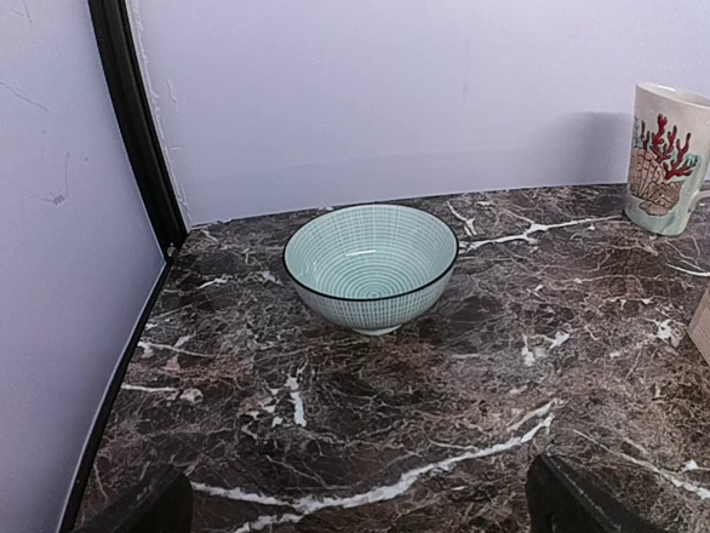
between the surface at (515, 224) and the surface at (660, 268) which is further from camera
When the surface at (515, 224) and the surface at (660, 268) are compared by camera distance, the farther is the surface at (515, 224).

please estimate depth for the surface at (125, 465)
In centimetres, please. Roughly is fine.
The camera sees the surface at (125, 465) at a depth of 20 centimetres.

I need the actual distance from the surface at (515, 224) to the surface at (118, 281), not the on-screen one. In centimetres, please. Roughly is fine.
As the crow flies, the surface at (515, 224) to the surface at (118, 281) is 39 centimetres.

